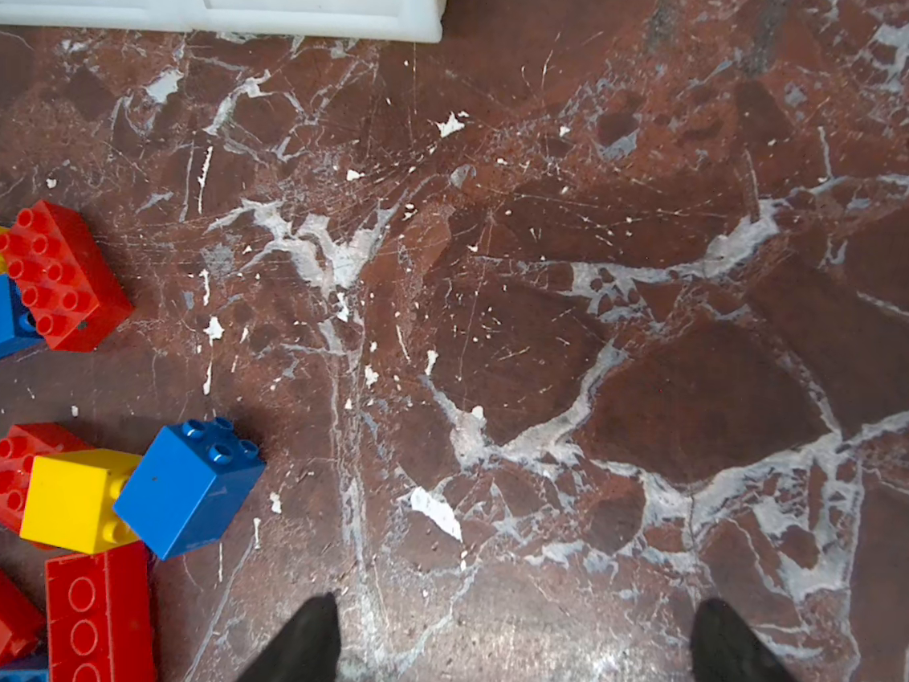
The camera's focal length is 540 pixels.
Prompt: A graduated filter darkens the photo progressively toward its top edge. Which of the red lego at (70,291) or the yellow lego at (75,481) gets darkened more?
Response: the red lego

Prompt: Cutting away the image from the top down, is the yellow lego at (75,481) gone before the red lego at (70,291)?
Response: no

